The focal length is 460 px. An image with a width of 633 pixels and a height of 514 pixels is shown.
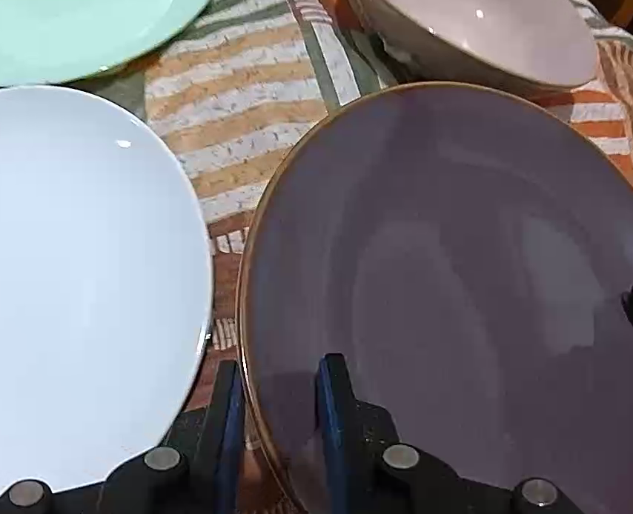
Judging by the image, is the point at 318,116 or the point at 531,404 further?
the point at 318,116

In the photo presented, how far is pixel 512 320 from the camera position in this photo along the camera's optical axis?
0.158 m

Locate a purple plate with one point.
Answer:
(463,287)

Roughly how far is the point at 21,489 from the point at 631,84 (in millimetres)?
405

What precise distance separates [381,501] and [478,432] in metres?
0.078

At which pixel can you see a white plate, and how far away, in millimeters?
(18,287), 158 millimeters

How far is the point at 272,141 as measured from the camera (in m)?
0.197

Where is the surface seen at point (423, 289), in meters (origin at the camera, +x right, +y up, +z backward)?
(0.037, -0.011, -0.154)

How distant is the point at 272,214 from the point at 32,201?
0.373 ft

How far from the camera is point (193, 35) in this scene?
0.728ft

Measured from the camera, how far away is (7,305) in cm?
15.5

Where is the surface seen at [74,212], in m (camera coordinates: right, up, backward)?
(-0.101, 0.019, -0.171)

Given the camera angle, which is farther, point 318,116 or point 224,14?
point 224,14

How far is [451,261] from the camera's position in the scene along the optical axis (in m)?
0.161

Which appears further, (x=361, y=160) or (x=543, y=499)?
(x=361, y=160)

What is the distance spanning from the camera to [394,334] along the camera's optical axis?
14.4cm

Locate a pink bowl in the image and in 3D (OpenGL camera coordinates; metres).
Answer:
(471, 6), at (0.103, 0.162, -0.253)

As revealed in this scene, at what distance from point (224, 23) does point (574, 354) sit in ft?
0.771

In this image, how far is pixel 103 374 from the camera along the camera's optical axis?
0.493 feet

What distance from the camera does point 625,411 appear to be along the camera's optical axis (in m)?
0.146
